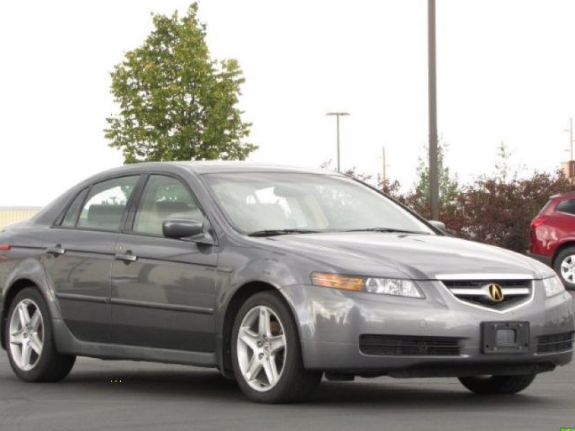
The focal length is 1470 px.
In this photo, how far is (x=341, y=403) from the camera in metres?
9.36

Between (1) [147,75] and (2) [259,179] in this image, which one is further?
(1) [147,75]

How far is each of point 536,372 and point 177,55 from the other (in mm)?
50683

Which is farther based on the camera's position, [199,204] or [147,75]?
[147,75]

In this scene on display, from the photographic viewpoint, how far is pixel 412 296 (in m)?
8.92

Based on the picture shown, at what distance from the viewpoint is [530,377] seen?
10.0m

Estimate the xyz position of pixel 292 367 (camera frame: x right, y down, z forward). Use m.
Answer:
(0.03, 0.93, 9.02)

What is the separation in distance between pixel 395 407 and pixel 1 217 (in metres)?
63.0

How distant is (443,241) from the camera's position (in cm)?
996

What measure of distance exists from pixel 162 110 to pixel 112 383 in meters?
47.6

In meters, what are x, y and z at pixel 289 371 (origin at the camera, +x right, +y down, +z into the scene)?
(0.01, 0.96, 9.02)

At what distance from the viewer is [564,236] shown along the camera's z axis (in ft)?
86.0

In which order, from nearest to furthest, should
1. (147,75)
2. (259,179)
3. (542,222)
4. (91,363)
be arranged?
(259,179)
(91,363)
(542,222)
(147,75)

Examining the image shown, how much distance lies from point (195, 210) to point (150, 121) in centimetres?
4837

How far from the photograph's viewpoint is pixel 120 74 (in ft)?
195

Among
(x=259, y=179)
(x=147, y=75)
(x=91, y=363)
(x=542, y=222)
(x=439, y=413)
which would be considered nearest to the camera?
(x=439, y=413)

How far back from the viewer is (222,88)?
59.6 metres

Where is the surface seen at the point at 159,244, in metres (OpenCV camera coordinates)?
(-0.88, 0.20, 10.12)

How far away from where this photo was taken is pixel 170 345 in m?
9.89

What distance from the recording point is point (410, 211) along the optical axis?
11109mm

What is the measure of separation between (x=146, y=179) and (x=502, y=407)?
3.16 meters

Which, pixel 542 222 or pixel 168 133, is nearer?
pixel 542 222

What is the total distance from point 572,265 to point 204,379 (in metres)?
16.2
